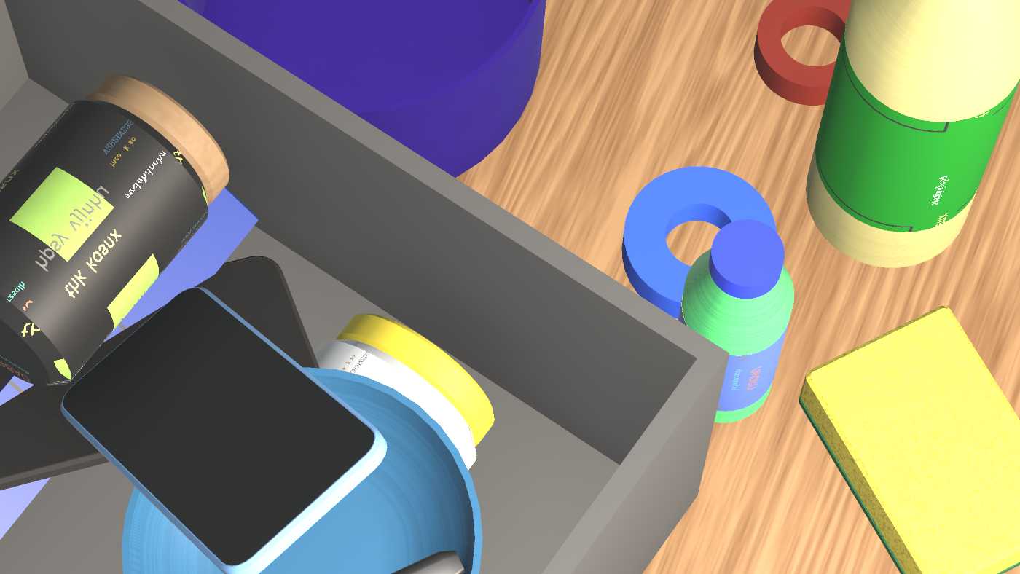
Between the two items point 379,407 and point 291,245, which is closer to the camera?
point 379,407

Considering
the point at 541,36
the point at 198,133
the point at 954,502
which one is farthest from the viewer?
the point at 541,36

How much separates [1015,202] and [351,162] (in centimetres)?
33.8

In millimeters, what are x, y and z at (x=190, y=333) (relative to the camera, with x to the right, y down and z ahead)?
(-129, 19, 1140)

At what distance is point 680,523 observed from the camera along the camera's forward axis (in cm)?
124.3

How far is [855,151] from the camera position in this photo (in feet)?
3.964

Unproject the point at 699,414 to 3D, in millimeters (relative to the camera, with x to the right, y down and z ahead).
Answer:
(75, 51, 1115)

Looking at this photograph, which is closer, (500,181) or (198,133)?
(198,133)

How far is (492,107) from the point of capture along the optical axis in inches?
49.91

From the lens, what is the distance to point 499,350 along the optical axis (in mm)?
1225

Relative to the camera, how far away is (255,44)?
1330 millimetres

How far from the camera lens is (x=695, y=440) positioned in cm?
114.4

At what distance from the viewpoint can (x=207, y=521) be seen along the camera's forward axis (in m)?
1.056

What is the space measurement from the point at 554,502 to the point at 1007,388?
21.3 centimetres

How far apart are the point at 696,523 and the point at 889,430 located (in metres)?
0.095

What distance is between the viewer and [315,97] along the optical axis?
1133mm

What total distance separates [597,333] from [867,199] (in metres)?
0.168
